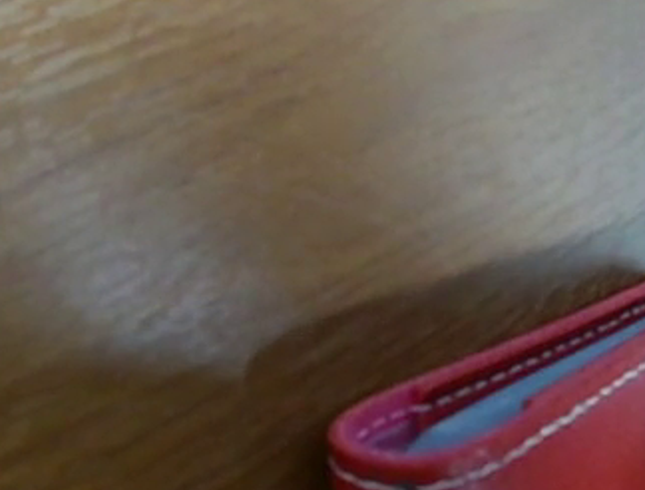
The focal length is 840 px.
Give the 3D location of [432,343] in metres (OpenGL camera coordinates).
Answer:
(0.012, -0.011, -0.095)

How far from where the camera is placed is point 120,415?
0.073m

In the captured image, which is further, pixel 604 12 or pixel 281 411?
pixel 604 12

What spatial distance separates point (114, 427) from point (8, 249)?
0.019m

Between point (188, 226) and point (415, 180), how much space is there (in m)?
0.027

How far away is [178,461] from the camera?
7.8 cm

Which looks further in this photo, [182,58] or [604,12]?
[604,12]

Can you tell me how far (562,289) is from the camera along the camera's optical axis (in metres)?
0.108

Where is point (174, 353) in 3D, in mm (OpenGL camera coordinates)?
(-14, -10, -76)

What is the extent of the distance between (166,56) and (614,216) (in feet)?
0.230

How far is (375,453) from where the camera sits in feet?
0.250

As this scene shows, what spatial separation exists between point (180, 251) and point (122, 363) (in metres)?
0.011

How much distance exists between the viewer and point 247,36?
2.96 inches

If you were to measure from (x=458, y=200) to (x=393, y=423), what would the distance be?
2.6cm

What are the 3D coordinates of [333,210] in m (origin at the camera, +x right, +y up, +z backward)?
(0.001, 0.003, -0.084)

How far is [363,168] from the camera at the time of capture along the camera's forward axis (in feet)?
0.280

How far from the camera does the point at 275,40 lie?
77 mm

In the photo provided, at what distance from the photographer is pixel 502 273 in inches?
3.96

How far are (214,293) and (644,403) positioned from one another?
5.5cm

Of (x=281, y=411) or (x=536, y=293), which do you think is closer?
(x=281, y=411)

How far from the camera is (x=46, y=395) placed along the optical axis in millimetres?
69
